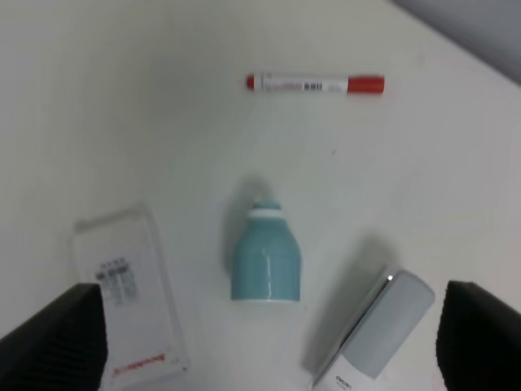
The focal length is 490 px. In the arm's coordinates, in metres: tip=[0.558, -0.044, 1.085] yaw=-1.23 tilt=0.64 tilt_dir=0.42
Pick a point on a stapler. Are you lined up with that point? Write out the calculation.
Stapler: at (379, 334)
Spot straight below the gripper: (284, 321)
Error right in the picture ≈ 0.076 m
Error up in the picture ≈ -0.009 m
Picture right, in the arm's axes = (cos(yaw), sin(yaw)) = (cos(-1.23), sin(-1.23)) = (0.334, -0.942)
Picture up, in the arm's axes = (-sin(yaw), cos(yaw)) = (0.942, 0.334)
Move = error right × picture right + error up × picture up = 0.076 × (0.334, -0.942) + (-0.009) × (0.942, 0.334) = (0.017, -0.075) m
New position = tip + move = (0.558, -0.044) + (0.017, -0.075) = (0.575, -0.119) m
Distance to move = √(0.017² + (-0.075)²) = 0.077 m
Lined up (within 0.02 m)? 0.077 ≥ 0.02, so no
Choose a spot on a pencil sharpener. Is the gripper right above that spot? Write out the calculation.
Pencil sharpener: at (267, 261)
Spot straight below the gripper: (284, 321)
Error right in the picture ≈ -0.012 m
Error up in the picture ≈ 0.046 m
Picture right, in the arm's axes = (cos(yaw), sin(yaw)) = (cos(-1.23), sin(-1.23)) = (0.334, -0.942)
Picture up, in the arm's axes = (-sin(yaw), cos(yaw)) = (0.942, 0.334)
Move = error right × picture right + error up × picture up = -0.012 × (0.334, -0.942) + 0.046 × (0.942, 0.334) = (0.039, 0.027) m
New position = tip + move = (0.558, -0.044) + (0.039, 0.027) = (0.597, -0.017) m
Distance to move = √(0.039² + 0.027²) = 0.047 m
Lined up (within 0.02 m)? 0.047 ≥ 0.02, so no
